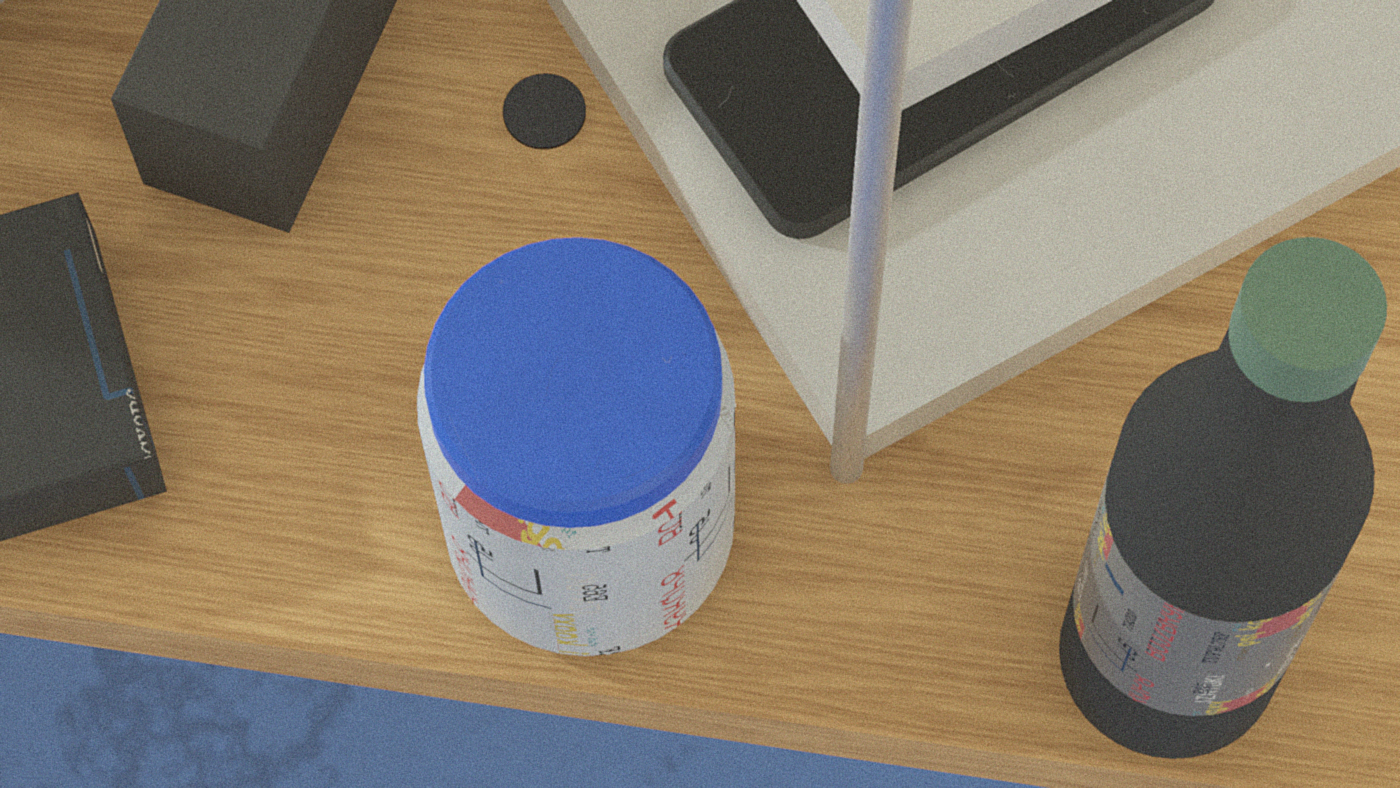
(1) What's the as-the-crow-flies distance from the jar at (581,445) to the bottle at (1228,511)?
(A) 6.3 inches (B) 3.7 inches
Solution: (A) 6.3 inches
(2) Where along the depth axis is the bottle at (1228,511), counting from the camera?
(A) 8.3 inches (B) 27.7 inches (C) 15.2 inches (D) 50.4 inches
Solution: (B) 27.7 inches
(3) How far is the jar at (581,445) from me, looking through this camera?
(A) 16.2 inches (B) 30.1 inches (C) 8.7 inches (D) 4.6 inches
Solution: (B) 30.1 inches
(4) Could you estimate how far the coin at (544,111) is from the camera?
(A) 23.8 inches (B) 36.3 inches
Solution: (B) 36.3 inches
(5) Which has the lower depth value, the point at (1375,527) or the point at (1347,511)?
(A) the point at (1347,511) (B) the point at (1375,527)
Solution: (A) the point at (1347,511)
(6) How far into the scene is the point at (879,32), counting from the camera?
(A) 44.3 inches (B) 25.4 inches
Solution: (B) 25.4 inches
